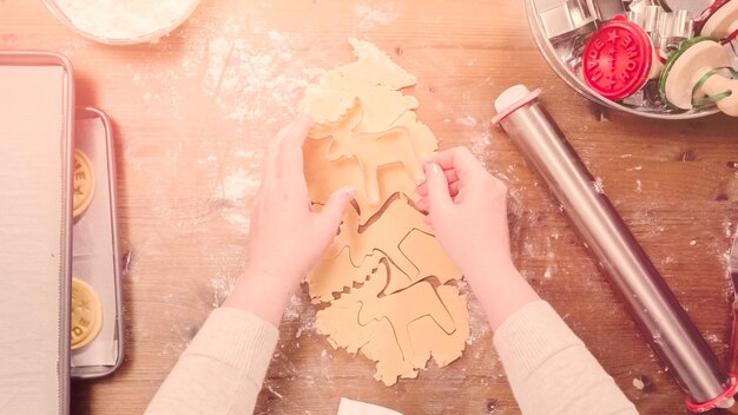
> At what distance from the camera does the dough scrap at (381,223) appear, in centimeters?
Roughly 109.6 cm
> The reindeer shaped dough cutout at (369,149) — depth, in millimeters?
Roughly 1093 mm
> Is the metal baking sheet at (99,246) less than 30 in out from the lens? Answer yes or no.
No
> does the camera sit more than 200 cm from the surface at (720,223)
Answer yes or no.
No
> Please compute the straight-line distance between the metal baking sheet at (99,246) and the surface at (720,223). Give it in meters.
Roughly 0.730 m
